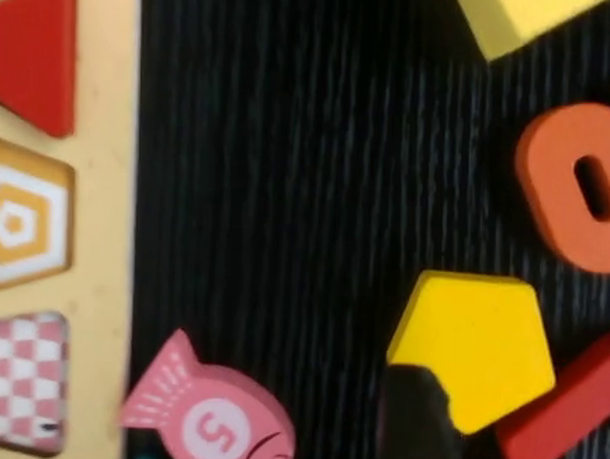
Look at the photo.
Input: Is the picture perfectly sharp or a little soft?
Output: A little soft
Input: Quick one: depth of the pink fish seen at column 211, row 423? No need to be exact.
Output: 19cm
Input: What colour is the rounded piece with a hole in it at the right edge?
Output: Orange
Input: What is the distance between the camera and the red triangle seen at column 14, row 51? No need to be exact.
Output: 18cm
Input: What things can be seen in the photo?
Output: A pale board with shaped pieces or slots, a toy fish, a pentagon block, a rounded piece with a hole, and parts of other blocks, all on a dark ridged surface.
